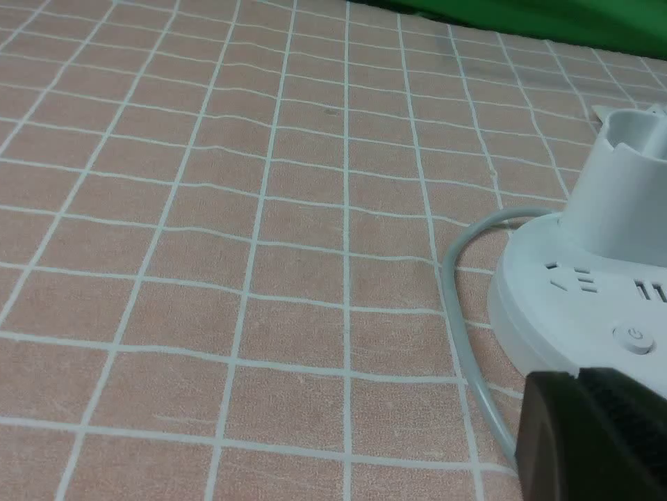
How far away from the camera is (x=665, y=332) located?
277mm

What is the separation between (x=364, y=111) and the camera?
47.4 centimetres

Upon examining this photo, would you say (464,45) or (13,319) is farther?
(464,45)

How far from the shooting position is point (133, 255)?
1.066 feet

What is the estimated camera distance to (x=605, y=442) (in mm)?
93

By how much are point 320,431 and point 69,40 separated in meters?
0.41

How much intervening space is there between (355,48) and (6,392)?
41.7 cm

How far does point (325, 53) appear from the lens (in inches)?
21.55

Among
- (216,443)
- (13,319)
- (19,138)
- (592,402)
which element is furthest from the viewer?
(19,138)

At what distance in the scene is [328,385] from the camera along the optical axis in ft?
0.90

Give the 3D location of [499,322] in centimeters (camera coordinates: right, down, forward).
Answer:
(8.0, 3.5, 30.4)

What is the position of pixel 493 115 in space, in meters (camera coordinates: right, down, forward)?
(0.125, -0.105, 0.492)

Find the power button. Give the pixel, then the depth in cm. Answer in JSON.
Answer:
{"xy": [633, 339], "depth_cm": 26.8}

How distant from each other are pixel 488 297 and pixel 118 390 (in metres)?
0.18

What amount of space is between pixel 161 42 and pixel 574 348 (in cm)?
41.4

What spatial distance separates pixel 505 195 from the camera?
0.41 m

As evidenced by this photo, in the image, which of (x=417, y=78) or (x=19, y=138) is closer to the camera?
(x=19, y=138)

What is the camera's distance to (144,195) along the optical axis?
36.4cm
